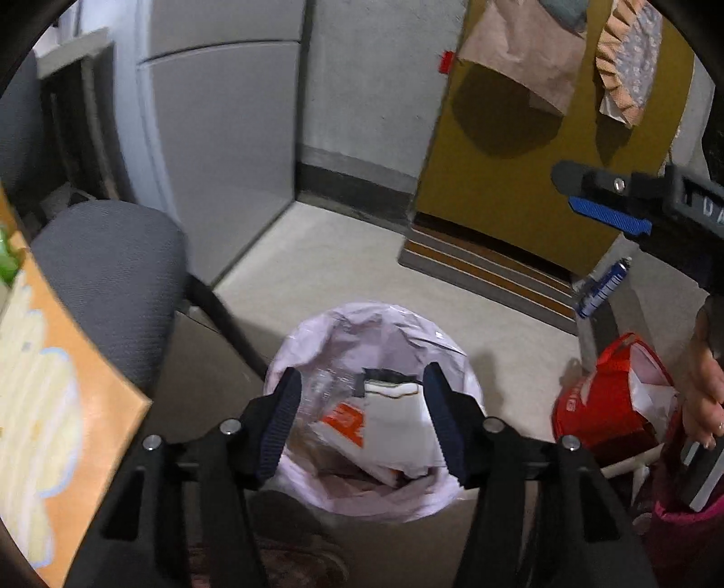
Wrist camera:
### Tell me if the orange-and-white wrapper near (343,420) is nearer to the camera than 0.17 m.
No

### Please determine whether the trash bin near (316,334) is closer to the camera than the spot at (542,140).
Yes

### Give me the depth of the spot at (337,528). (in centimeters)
Roughly 39.9 cm

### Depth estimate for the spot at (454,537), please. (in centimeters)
Roughly 40.3 cm

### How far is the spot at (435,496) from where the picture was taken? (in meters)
Roughly 0.243 m

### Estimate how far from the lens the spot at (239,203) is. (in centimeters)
Roughly 66.1 cm

